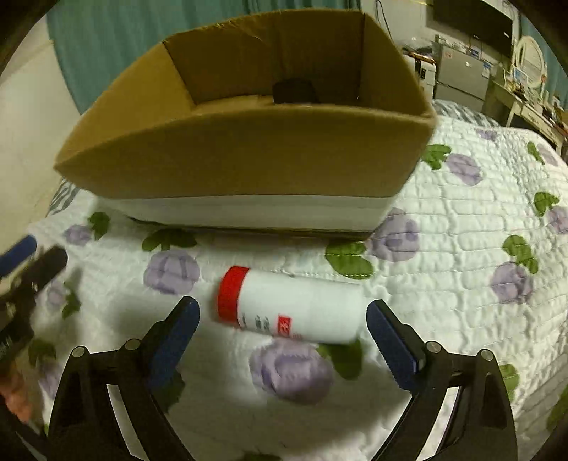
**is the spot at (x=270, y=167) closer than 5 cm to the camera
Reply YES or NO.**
NO

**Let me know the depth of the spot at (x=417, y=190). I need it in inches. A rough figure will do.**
6 in

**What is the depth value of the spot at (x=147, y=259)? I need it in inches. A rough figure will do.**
6 in

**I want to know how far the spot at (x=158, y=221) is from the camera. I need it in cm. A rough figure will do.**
15 cm

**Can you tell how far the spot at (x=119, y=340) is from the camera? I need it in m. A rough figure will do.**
0.12 m

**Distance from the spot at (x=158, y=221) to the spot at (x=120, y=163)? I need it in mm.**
76 mm

